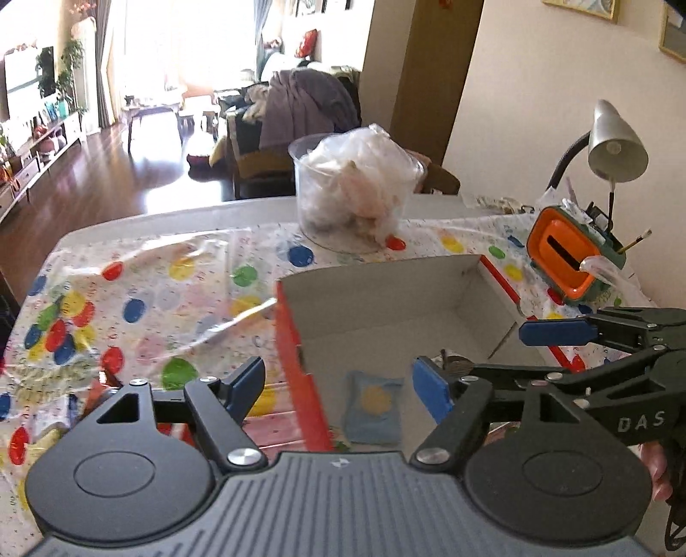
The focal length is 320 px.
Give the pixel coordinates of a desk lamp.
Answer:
[615,148]

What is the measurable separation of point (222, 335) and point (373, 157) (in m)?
0.33

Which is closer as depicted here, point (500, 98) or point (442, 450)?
point (442, 450)

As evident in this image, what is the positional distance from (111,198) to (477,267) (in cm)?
269.3

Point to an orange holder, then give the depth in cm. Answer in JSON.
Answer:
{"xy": [566, 253], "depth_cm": 51.2}

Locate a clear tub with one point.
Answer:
(338,188)

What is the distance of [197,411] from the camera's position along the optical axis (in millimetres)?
76

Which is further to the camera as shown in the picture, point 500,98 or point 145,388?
point 500,98

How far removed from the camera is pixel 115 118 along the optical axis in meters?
3.33

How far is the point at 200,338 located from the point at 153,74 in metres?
4.62

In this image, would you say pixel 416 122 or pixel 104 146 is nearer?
pixel 416 122

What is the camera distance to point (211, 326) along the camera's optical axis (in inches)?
15.55

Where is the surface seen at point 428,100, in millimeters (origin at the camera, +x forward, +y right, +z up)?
(2064, 662, 1391)

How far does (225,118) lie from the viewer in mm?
1857

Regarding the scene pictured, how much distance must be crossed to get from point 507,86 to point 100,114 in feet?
15.85

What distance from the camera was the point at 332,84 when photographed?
1668 millimetres

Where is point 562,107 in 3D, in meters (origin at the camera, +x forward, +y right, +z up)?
(0.684, 0.670, 0.540)

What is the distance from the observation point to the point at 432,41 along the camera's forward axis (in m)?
1.72

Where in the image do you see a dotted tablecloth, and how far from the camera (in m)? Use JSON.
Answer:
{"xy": [141, 300], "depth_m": 0.406}

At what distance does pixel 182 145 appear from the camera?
9.483 ft

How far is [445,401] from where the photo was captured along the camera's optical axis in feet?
0.34
